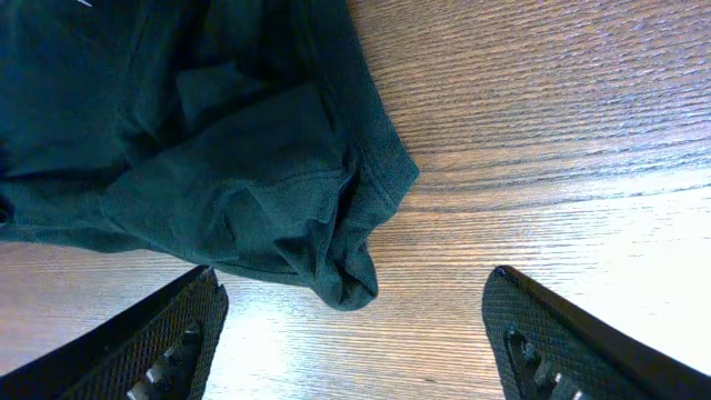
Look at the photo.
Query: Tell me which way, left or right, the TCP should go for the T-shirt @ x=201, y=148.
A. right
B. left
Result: B
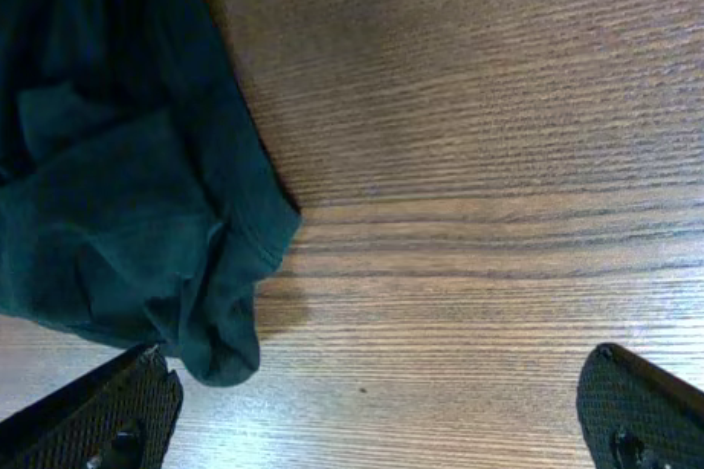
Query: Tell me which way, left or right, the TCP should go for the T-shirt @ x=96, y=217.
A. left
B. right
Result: A
